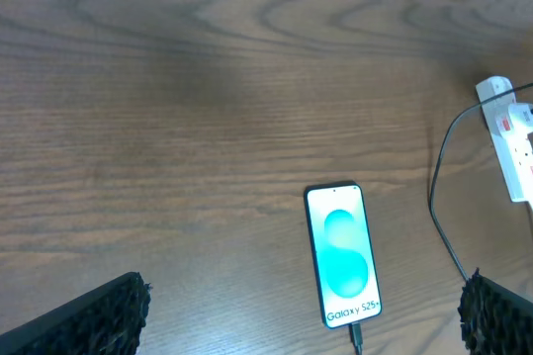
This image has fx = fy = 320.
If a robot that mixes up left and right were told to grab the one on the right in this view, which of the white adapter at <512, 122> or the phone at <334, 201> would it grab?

The phone.

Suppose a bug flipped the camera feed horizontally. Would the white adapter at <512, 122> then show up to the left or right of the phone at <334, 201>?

Left.

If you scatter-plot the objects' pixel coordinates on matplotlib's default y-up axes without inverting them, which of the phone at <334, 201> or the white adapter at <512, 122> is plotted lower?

The white adapter.

